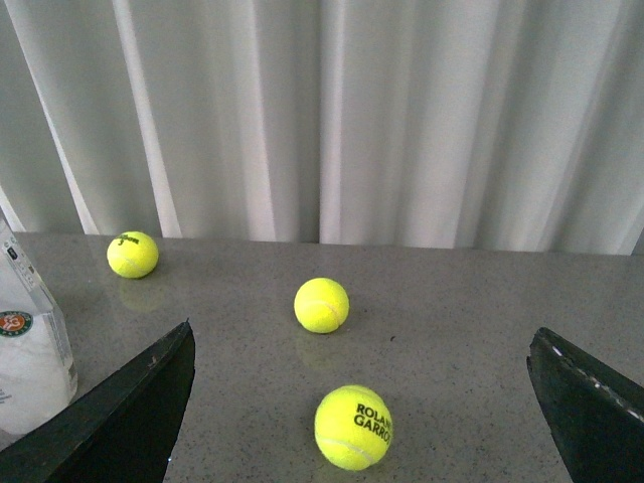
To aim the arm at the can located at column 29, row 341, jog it 25.7 centimeters to the left and 16.9 centimeters down.
